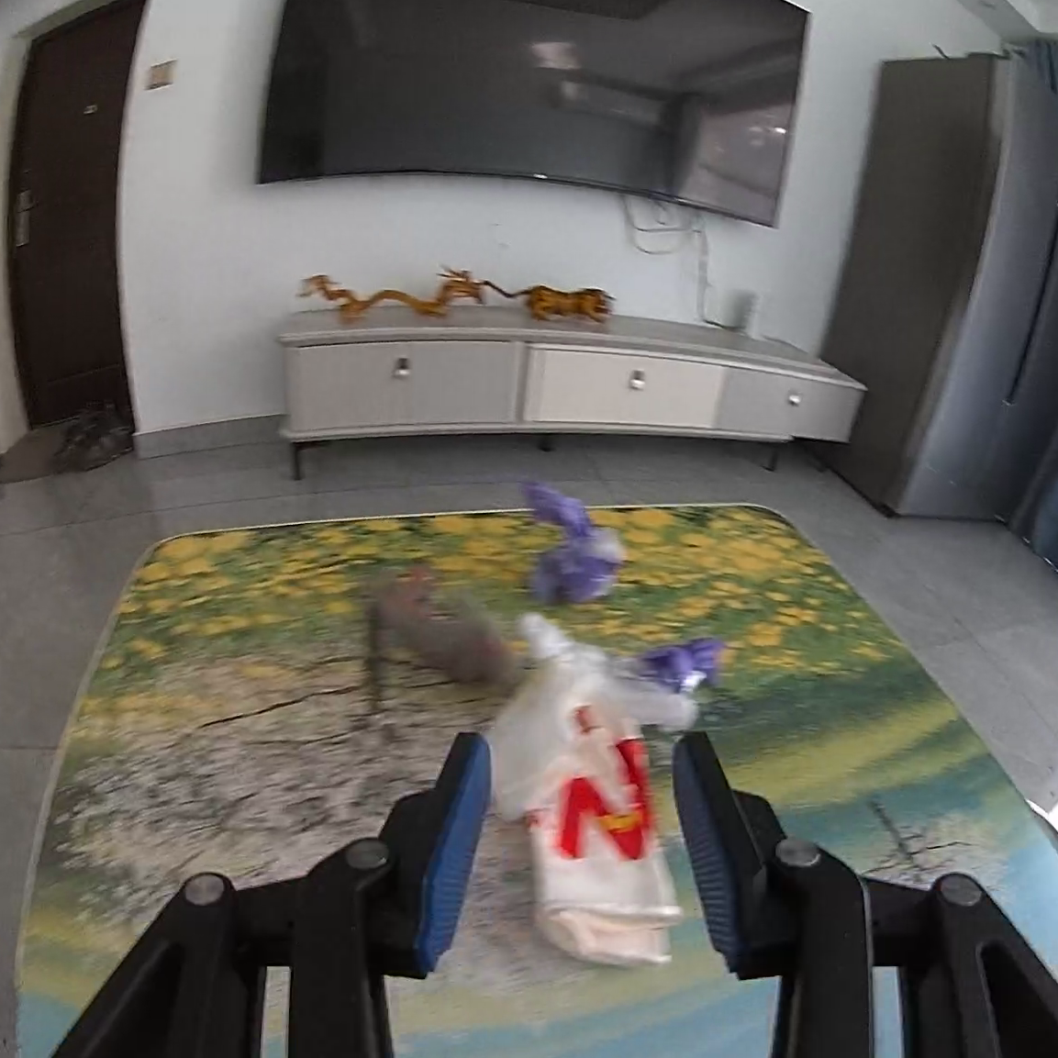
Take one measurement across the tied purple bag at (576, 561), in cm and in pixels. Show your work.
Physical size: about 7.0 cm
Edges: (572, 499), (579, 601)
Size in the image = sqrt((579 - 572)^2 + (601 - 499)^2) = 102 px
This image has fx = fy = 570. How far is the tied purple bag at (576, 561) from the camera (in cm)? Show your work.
Depth = focal length * physical size / size in the image = 570 * 7.0 / 102 = 39.1 cm
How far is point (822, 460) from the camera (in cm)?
198.1
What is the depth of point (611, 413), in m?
1.529
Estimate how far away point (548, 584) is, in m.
0.379
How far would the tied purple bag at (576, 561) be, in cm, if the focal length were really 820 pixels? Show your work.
Depth = focal length * physical size / size in the image = 820 * 7.0 / 102 = 56.3 cm
